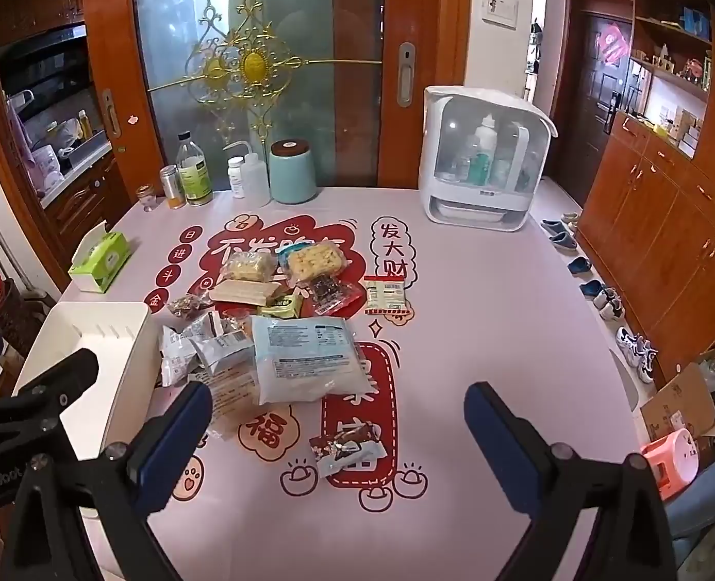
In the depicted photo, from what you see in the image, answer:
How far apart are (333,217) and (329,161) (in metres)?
0.209

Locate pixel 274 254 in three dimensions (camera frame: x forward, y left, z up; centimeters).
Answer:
(58.9, 15.9, 7.0)

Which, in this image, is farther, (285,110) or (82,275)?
(285,110)

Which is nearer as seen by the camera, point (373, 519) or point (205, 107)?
point (373, 519)

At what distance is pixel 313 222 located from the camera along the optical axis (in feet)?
2.195

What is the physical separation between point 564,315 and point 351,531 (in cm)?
50.9

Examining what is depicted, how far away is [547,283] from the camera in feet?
1.854

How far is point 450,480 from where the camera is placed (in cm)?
32.0

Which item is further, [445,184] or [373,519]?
[445,184]

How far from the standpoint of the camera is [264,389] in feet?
1.134

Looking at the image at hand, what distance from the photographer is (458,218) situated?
0.661m

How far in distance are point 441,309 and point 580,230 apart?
205.9 cm

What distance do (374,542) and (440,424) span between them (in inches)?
6.79

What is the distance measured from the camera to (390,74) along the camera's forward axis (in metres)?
0.597

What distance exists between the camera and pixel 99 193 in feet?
4.088

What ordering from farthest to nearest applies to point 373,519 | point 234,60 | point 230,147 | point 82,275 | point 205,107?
1. point 230,147
2. point 205,107
3. point 234,60
4. point 82,275
5. point 373,519

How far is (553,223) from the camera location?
82.32 inches

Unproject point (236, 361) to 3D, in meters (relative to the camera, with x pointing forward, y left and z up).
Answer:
(0.367, 0.150, -0.089)

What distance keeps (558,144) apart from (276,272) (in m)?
3.260

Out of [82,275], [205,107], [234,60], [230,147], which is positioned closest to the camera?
[82,275]

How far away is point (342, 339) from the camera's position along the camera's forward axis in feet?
1.410

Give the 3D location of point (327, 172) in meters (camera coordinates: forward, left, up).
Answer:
(0.811, 0.079, 0.318)

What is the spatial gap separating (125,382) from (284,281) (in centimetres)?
31.5
